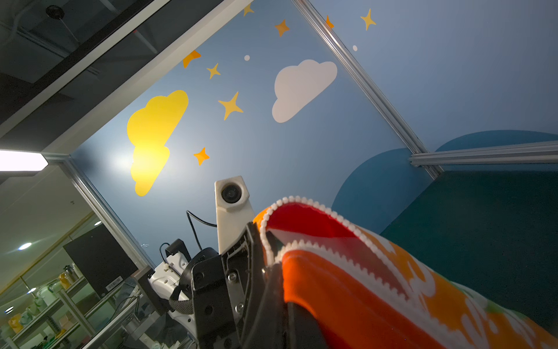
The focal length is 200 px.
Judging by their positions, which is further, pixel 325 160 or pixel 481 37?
pixel 325 160

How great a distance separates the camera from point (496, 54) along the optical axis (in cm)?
40.4

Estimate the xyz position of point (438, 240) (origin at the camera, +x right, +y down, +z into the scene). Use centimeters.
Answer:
(41.1, 19.5, 50.8)

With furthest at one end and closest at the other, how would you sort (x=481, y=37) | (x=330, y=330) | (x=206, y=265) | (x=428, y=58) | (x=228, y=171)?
(x=228, y=171)
(x=428, y=58)
(x=481, y=37)
(x=206, y=265)
(x=330, y=330)

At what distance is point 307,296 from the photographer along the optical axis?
0.219 ft

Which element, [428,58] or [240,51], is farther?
[240,51]

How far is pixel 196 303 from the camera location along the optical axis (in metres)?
0.154

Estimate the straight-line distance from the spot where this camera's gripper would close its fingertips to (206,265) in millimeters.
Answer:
104

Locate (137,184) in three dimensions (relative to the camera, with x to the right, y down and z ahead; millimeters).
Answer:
(-537, 87, 736)

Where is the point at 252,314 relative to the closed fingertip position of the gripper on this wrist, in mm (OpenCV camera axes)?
(-17, 46, 36)

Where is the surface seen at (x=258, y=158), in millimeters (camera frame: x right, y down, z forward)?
(-83, -7, 758)

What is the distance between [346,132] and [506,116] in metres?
0.415

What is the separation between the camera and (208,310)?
0.508 ft

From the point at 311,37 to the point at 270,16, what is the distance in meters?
0.182

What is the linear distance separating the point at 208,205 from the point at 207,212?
0.078 feet

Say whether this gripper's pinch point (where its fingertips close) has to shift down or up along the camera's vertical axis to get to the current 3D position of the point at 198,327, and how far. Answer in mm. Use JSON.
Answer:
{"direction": "down", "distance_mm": 68}

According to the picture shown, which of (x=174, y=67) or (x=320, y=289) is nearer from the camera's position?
(x=320, y=289)

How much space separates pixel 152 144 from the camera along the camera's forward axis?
744 mm

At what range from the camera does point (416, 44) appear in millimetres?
531

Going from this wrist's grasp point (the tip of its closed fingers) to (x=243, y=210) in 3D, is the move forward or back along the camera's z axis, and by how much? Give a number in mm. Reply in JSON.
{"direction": "forward", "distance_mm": 115}

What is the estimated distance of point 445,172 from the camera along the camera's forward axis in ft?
2.309

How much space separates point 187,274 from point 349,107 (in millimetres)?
728

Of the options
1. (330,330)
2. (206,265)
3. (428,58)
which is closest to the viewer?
(330,330)

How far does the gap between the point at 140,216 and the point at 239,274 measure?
0.763 meters

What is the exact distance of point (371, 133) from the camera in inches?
30.62

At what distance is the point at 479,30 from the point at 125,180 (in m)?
1.093

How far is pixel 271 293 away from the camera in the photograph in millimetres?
72
